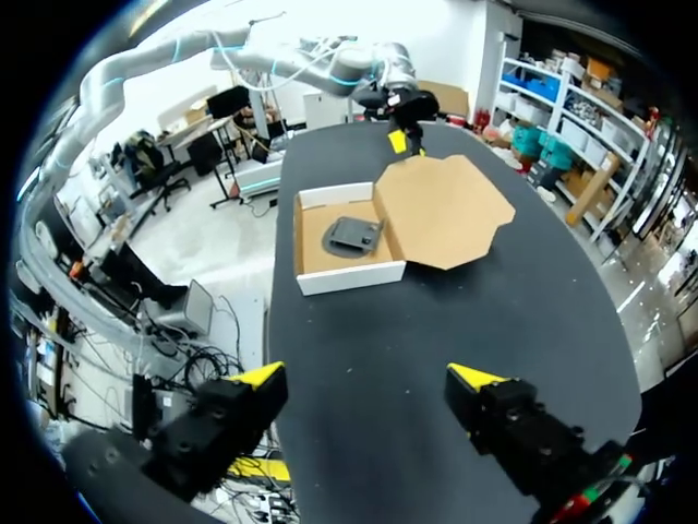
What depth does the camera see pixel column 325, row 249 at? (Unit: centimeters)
36.2 cm
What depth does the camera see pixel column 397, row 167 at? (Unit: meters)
0.401 m
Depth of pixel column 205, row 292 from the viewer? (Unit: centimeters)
98.2 cm
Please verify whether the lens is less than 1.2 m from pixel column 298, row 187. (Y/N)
Y
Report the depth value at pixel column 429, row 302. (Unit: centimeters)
30.8 cm
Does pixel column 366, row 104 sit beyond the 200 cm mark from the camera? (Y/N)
N
